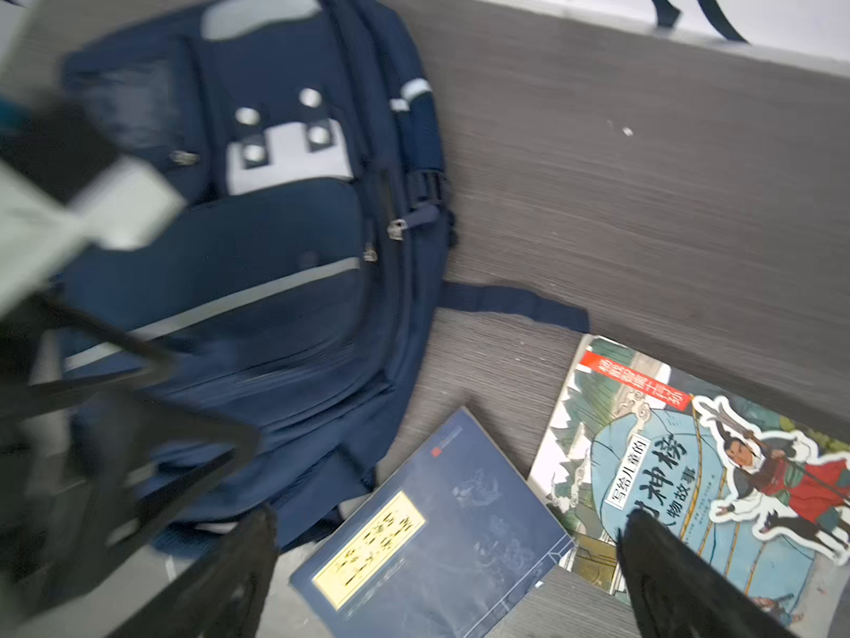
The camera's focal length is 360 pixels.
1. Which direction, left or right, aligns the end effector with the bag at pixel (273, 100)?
Confirmed: left.
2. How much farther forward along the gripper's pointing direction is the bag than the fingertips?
Looks like 311 mm.
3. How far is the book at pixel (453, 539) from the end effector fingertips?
Looks like 226 mm.
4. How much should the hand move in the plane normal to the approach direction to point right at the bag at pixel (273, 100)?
To line the gripper up with the bag at pixel (273, 100) in its own frame, it should move 157 mm to the left and 108 mm up.
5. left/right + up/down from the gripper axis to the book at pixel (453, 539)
The gripper should go 3 mm to the right and 190 mm down.
